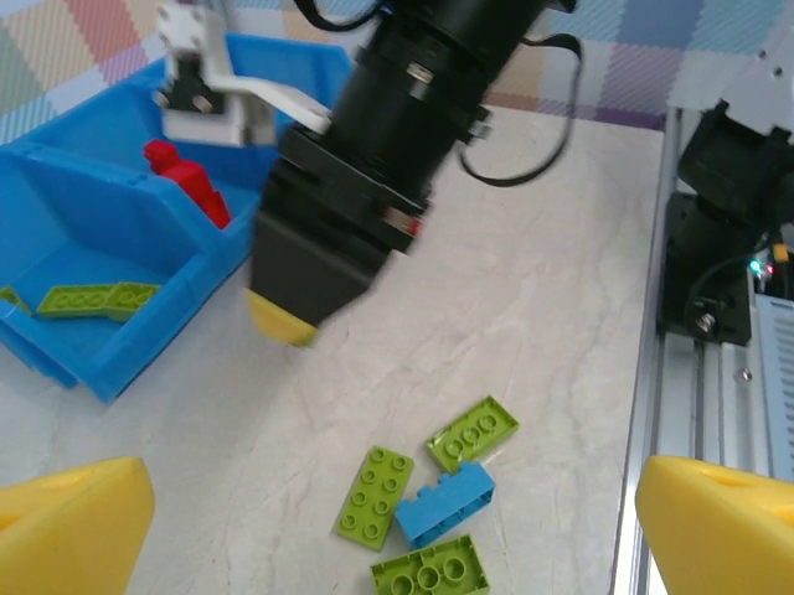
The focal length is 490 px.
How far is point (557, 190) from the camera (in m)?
0.555
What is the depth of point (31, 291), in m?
0.481
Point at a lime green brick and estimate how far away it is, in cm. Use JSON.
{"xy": [444, 569], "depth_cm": 28.1}
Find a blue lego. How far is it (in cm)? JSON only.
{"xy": [442, 507], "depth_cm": 29.6}
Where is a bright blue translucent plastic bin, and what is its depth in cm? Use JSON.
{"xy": [87, 213], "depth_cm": 46.9}
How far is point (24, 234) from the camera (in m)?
0.487
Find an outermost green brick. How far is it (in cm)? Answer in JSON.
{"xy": [379, 486], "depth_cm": 32.8}
